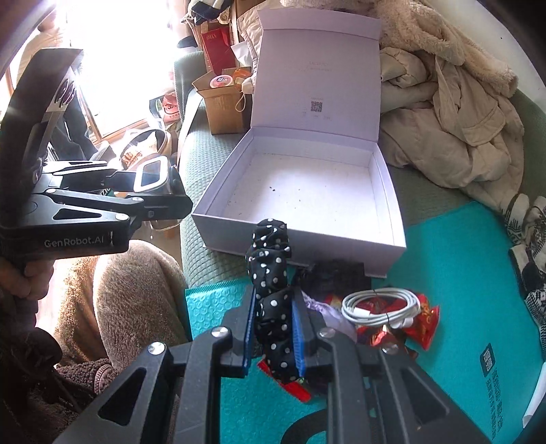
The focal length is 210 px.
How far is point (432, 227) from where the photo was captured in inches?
10.06

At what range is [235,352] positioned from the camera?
7.1 cm

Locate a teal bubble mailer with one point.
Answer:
[461, 273]

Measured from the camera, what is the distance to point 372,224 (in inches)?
10.30

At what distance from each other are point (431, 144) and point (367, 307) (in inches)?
13.37

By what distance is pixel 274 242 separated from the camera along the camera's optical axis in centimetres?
12.7

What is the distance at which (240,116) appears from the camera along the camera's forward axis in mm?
391

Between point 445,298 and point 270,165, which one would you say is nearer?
point 445,298

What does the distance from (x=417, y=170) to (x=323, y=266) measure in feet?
1.130

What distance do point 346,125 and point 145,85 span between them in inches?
74.31

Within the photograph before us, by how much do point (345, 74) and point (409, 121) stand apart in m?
0.155

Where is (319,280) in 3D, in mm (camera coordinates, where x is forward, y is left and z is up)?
(198, -47, -44)

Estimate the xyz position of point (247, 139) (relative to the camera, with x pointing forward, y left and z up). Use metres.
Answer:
(0.321, 0.039, 0.159)

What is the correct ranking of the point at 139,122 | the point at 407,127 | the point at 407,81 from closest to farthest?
1. the point at 407,81
2. the point at 407,127
3. the point at 139,122

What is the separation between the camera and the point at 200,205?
22.1 cm

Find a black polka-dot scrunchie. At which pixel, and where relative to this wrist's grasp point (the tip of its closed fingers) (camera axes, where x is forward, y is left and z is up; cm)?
(271, 280), offset (-1.9, 0.1, 1.2)

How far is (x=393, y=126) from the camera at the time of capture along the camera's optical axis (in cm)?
31.6

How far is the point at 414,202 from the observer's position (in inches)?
11.51

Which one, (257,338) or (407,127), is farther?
(407,127)

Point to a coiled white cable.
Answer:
[382,304]
